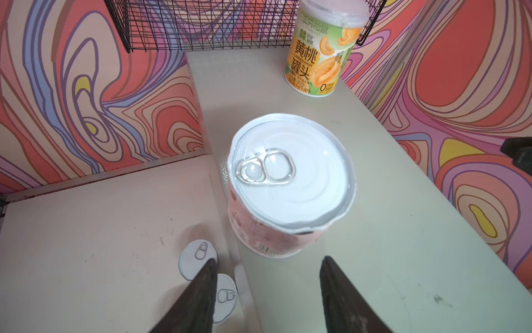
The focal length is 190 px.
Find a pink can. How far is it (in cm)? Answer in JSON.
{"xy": [291, 171], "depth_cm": 10.6}
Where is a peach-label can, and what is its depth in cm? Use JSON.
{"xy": [327, 29], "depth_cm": 18.8}
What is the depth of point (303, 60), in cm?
22.0
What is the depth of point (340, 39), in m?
0.19
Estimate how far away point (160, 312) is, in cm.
37.6
